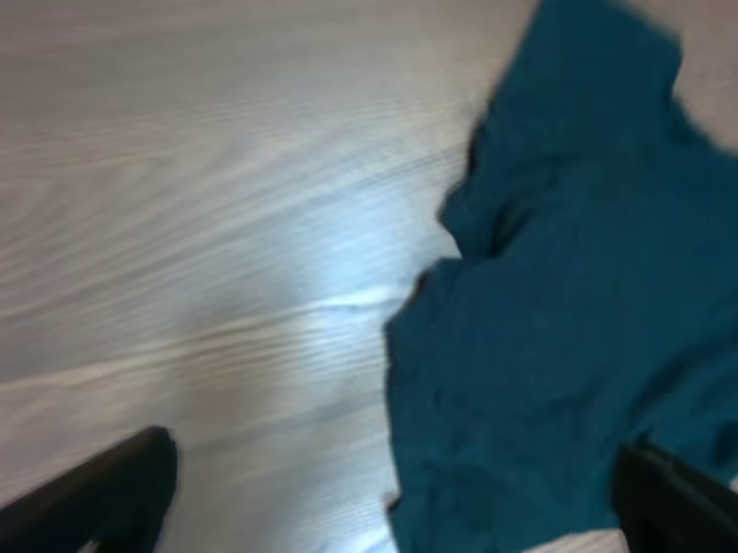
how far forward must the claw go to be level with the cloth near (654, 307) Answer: around 28.7 cm
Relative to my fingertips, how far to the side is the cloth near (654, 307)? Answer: right 21.1 cm
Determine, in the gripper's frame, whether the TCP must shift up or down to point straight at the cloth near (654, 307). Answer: down
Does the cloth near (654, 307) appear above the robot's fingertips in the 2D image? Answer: yes
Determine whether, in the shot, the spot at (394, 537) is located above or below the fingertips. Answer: below
